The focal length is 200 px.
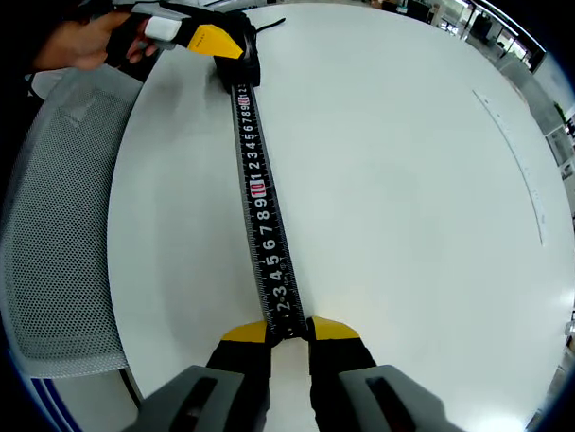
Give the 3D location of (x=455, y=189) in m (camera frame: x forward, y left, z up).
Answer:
(0.140, -0.160, 0.028)

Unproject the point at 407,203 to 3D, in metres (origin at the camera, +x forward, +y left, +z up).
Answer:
(0.140, -0.095, 0.011)

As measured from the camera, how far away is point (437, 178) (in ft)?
0.473

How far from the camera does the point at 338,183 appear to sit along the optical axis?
0.147m

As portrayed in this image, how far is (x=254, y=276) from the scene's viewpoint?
121 millimetres

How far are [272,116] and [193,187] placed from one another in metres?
0.096

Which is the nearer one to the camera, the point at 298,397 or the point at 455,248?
the point at 298,397

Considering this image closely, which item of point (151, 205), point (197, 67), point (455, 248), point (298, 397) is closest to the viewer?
point (298, 397)

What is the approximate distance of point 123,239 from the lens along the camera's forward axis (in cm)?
14.9

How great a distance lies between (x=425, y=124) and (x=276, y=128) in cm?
15.8

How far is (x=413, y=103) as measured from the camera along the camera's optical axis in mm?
171

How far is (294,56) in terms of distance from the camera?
0.662 ft

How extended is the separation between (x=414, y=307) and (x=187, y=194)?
204mm

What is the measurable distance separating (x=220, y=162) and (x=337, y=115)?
114mm

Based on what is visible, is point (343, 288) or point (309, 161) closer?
point (343, 288)

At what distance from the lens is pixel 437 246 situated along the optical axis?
12.8cm

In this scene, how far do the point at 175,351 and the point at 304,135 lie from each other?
0.215 m

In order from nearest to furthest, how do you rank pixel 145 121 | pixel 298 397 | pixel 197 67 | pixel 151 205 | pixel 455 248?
1. pixel 298 397
2. pixel 455 248
3. pixel 151 205
4. pixel 145 121
5. pixel 197 67

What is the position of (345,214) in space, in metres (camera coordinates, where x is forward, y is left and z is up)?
(0.140, -0.042, 0.001)

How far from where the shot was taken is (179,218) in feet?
0.488

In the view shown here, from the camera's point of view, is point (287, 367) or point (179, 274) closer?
point (287, 367)

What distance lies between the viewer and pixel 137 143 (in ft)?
0.595

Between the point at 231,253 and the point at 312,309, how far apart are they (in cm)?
6.9
